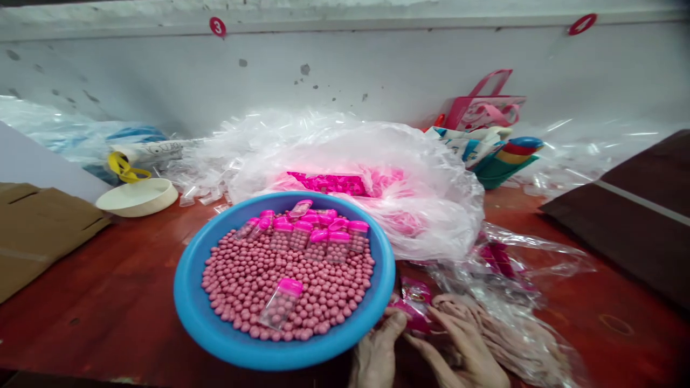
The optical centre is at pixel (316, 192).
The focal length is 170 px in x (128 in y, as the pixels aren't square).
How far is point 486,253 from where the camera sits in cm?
33.9

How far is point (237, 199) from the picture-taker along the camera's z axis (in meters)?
0.438

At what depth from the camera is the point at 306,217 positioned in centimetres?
35.1

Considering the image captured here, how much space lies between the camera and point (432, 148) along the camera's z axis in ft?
1.031

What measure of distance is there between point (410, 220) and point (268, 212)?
0.943 feet

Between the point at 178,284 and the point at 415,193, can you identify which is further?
the point at 415,193

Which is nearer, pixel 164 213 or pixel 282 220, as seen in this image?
pixel 282 220

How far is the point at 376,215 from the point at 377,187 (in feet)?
0.330

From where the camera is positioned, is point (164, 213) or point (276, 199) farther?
point (164, 213)

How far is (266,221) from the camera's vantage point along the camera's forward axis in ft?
1.082

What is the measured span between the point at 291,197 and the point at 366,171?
0.190m

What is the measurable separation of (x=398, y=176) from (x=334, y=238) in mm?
246

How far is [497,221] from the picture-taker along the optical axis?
0.458 metres

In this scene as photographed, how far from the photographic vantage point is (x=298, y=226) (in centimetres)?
33.7

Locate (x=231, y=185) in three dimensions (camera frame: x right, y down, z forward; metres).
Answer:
(-0.222, -0.024, 0.446)

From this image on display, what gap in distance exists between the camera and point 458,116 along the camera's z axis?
2.054 ft

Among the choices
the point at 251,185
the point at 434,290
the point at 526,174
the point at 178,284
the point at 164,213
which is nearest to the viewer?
the point at 178,284

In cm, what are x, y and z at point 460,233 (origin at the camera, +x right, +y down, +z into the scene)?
(22.3, 8.4, 26.3)

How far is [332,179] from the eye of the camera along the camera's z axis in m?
0.523

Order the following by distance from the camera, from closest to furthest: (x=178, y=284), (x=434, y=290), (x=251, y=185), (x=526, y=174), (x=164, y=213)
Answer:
(x=178, y=284)
(x=434, y=290)
(x=251, y=185)
(x=164, y=213)
(x=526, y=174)

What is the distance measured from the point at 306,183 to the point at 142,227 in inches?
18.55

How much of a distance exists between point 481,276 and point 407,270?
112 millimetres

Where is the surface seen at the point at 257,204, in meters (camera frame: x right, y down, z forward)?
(-0.131, 0.034, 0.378)
